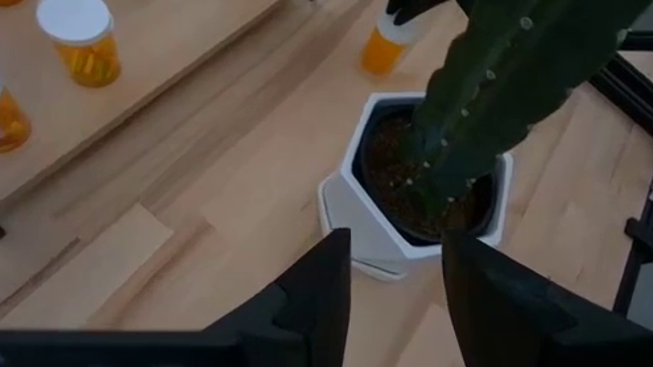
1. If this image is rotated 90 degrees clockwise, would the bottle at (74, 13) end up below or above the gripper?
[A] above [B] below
A
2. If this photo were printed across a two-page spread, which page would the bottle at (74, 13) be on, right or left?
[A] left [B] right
A
